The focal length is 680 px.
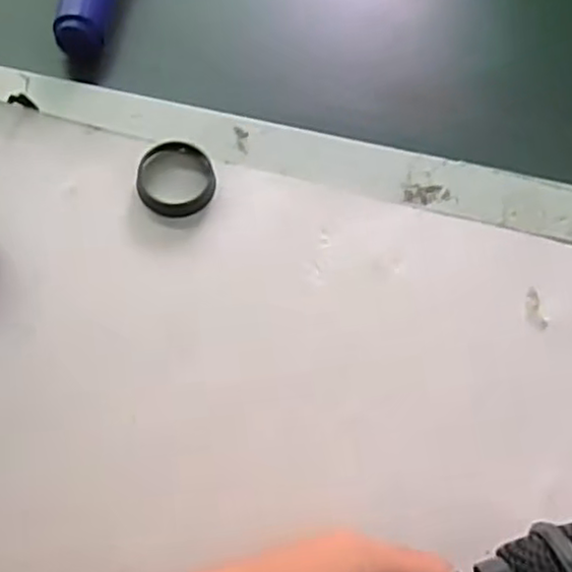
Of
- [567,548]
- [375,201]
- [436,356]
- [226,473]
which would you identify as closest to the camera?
[567,548]

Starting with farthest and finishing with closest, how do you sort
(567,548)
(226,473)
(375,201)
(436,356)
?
(375,201), (436,356), (226,473), (567,548)

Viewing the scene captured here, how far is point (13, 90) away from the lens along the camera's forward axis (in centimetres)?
38.9

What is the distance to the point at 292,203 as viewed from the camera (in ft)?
1.226

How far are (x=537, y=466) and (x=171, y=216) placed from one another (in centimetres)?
21.8

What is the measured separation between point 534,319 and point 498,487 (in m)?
0.091

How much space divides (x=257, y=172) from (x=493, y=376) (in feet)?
0.536

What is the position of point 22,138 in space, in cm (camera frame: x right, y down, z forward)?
(-15.1, -8.5, 37.9)

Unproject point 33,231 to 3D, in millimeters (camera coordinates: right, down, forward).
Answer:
(-134, -29, 349)

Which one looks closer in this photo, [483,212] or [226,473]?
[226,473]

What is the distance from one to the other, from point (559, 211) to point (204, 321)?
209 millimetres

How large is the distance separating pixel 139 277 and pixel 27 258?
60 millimetres

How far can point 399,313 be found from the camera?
35.4cm

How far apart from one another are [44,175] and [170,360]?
132 millimetres

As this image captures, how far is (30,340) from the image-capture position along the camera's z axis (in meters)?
0.325

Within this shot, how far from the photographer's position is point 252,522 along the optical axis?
0.296 meters

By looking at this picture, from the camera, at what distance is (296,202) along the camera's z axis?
14.75 inches

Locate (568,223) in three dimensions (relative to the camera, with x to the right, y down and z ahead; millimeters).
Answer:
(154, -34, 394)

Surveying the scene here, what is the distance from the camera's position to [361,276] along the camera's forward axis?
361 mm

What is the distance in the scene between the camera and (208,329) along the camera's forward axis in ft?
1.100

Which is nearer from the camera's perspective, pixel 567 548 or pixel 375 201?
pixel 567 548

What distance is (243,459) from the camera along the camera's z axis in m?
0.309

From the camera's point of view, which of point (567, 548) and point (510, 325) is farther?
point (510, 325)
